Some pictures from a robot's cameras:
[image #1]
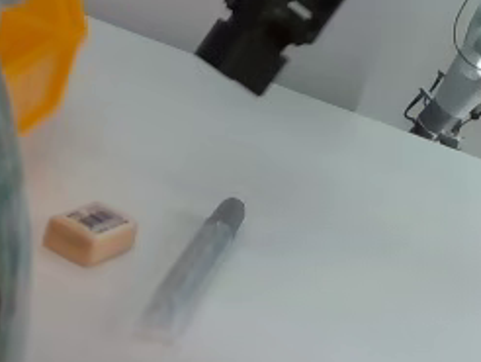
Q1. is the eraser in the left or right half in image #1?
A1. Left.

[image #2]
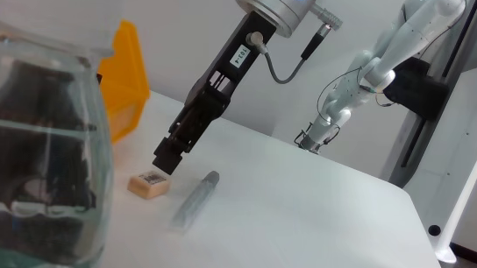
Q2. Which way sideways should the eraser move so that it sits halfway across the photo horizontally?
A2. Right.

